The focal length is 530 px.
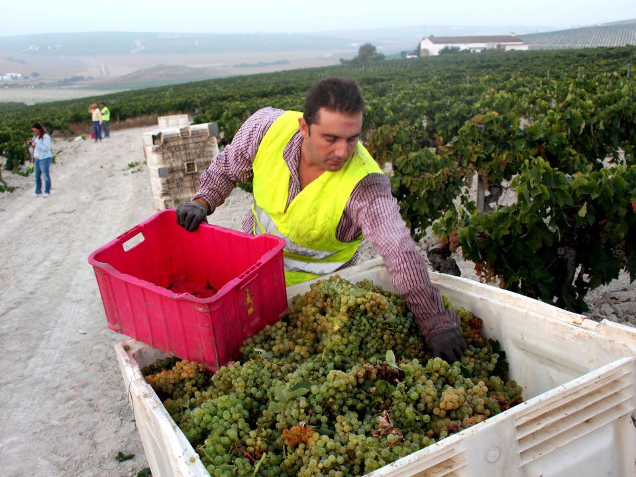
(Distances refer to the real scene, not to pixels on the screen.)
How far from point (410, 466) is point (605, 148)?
22.0ft

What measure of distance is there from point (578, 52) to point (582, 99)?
40.3 metres

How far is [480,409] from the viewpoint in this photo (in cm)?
157

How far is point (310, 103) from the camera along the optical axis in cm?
228

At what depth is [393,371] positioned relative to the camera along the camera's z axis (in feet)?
5.49

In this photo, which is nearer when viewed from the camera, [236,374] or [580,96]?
[236,374]

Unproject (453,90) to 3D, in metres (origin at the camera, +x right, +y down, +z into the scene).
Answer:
(4.58, -5.01, 18.11)

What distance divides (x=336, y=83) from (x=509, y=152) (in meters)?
4.13

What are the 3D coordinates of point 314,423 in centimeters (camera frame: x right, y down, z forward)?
(-1, 54, 155)

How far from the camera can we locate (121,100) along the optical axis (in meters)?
36.8

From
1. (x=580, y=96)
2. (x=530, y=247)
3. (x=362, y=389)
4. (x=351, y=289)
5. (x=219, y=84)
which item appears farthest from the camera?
(x=219, y=84)

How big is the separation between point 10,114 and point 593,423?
36.0 metres

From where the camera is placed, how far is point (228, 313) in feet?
6.13

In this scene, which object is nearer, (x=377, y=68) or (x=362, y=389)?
(x=362, y=389)

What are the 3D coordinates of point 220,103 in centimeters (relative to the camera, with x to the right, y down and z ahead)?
(-431, -602, 2365)

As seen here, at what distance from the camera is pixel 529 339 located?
6.17 feet

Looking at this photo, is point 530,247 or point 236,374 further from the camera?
point 530,247

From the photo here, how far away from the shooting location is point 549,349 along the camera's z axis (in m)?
1.81

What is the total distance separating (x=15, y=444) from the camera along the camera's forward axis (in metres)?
3.26

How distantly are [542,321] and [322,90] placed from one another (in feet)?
4.02

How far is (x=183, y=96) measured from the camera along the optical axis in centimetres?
3311

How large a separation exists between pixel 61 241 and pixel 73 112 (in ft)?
67.2

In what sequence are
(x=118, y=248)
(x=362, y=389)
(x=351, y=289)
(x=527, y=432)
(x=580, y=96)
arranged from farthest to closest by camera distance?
(x=580, y=96) > (x=118, y=248) > (x=351, y=289) > (x=362, y=389) > (x=527, y=432)
